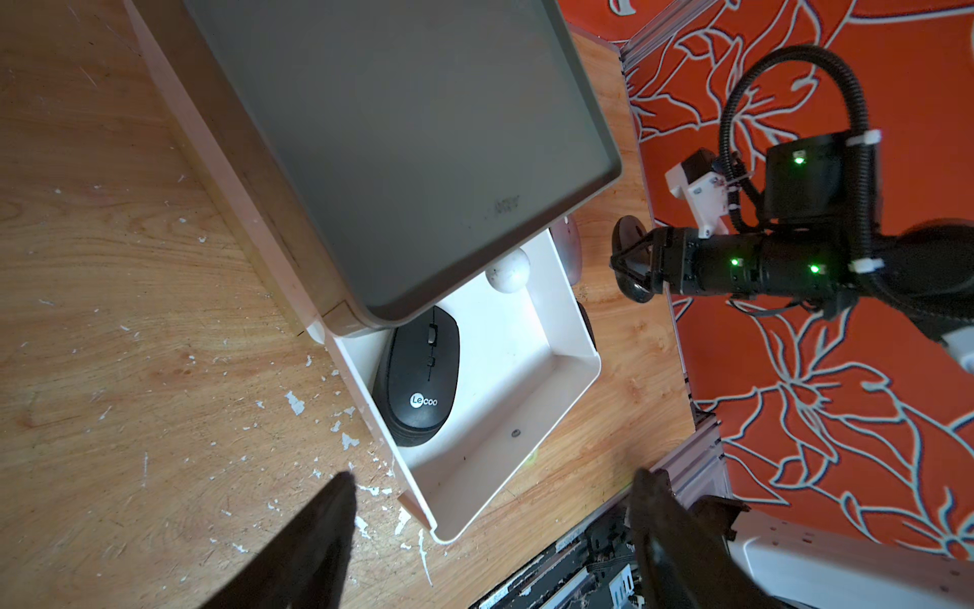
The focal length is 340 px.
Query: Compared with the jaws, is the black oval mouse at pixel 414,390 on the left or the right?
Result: left
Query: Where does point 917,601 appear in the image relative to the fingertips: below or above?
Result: below
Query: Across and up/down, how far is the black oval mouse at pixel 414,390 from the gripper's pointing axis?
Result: 5.5 cm left, 7.7 cm down
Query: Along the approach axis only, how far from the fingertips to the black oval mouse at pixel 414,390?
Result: 12.5 cm
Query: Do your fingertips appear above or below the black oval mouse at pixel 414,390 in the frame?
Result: below
